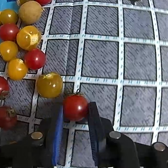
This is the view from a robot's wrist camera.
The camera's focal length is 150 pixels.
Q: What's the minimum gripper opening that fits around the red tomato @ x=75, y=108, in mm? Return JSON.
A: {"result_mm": 20}
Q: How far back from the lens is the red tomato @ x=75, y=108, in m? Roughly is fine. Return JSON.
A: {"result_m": 0.11}
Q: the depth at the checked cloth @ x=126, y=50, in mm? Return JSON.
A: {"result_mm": 139}
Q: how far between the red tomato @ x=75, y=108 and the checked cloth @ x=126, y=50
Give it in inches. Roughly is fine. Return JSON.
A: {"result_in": 3}
